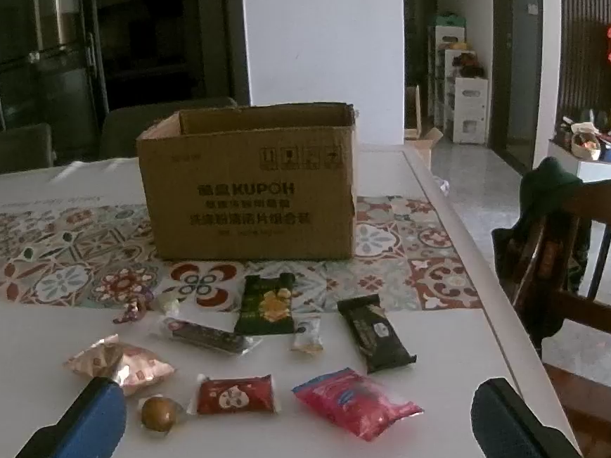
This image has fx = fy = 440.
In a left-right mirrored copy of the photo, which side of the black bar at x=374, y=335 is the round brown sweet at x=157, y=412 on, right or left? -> right
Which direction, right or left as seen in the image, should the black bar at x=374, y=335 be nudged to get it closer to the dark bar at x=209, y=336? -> left
